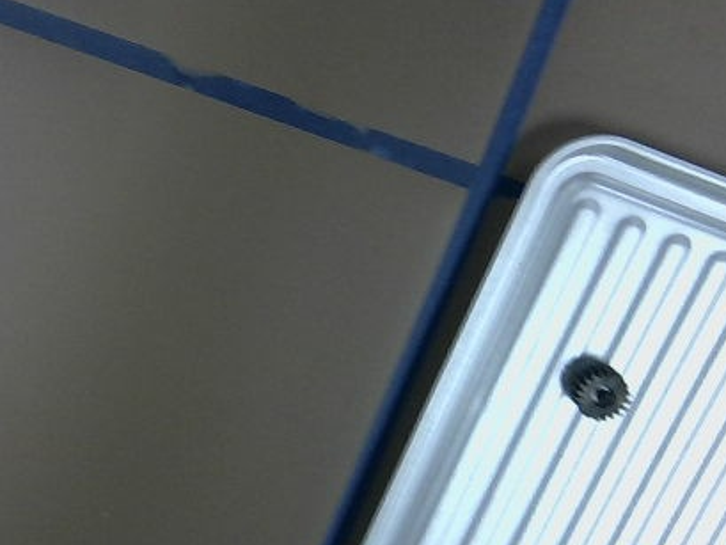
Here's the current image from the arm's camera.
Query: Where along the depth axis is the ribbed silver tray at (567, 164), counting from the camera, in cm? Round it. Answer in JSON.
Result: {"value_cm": 34}
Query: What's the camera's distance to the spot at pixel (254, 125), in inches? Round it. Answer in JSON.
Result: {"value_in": 13}
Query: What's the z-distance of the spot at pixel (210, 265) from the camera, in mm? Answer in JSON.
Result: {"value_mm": 341}
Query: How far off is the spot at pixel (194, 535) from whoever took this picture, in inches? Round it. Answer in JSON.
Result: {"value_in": 14}
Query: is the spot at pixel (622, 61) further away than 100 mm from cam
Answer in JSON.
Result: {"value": true}
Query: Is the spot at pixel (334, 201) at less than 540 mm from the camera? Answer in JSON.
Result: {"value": true}
